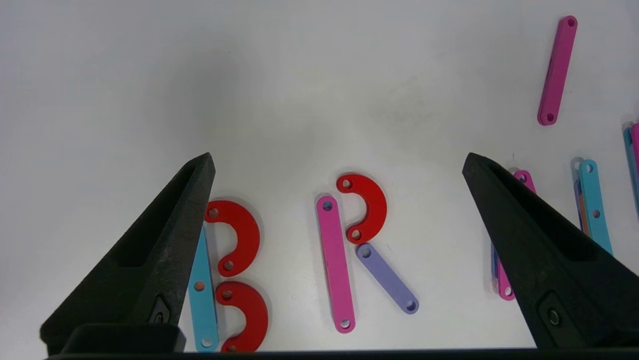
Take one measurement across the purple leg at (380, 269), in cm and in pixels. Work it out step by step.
Physical size ~ 8.8 cm
Opposite edges: (360, 245), (415, 311)
Size in pixels = sqrt((415 - 360)**2 + (311 - 245)**2) = 86 px
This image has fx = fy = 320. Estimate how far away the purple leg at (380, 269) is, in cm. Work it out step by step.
Depth = focal length * physical size / size in pixels = 320 * 8.8 / 86 = 32.7 cm
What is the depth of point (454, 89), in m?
0.341
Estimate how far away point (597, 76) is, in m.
0.368
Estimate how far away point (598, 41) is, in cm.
37.0
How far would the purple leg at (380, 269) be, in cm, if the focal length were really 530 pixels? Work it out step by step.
Depth = focal length * physical size / size in pixels = 530 * 8.8 / 86 = 54.2 cm
